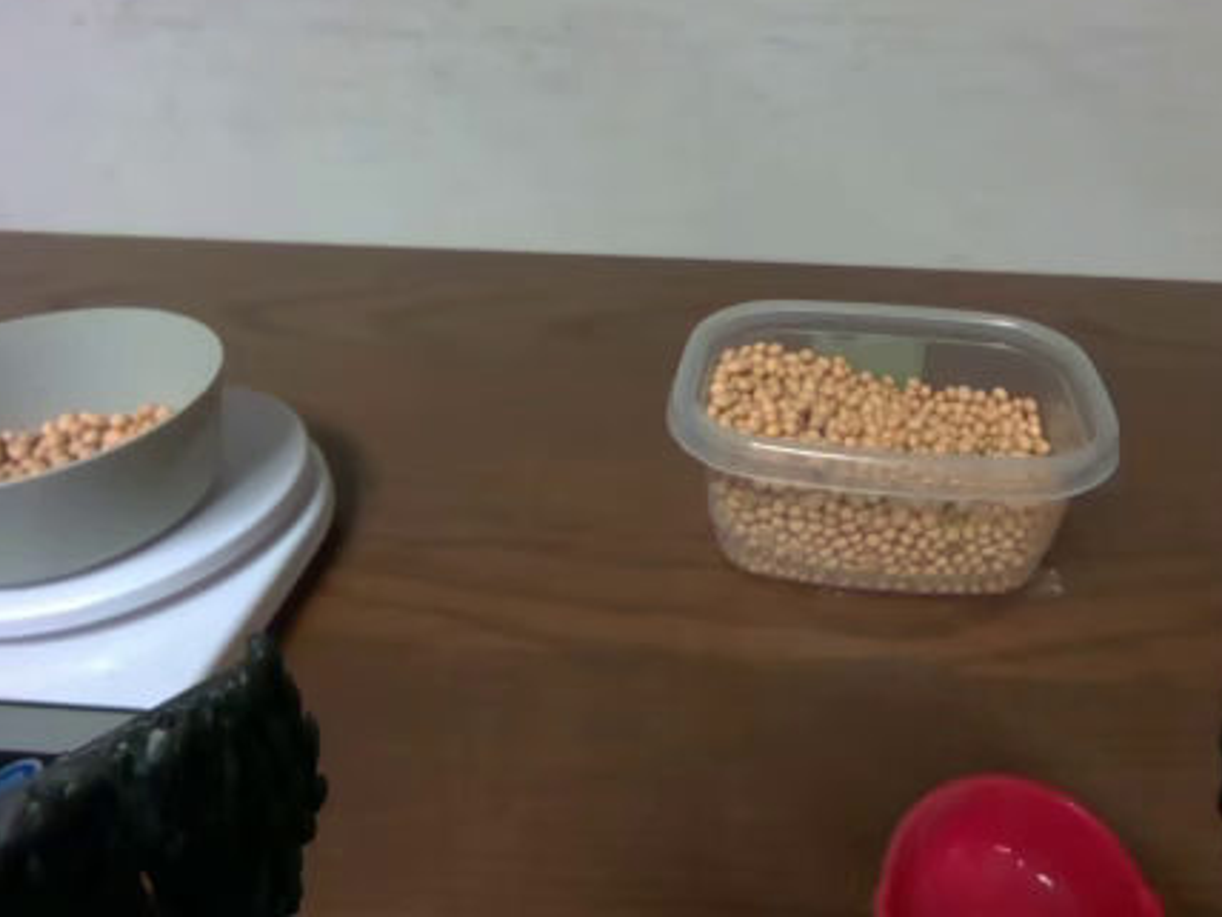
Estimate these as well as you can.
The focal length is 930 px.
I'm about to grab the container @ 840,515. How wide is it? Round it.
15 centimeters

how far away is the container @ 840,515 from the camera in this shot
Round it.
33 centimeters

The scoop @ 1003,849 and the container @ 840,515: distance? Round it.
12 centimeters

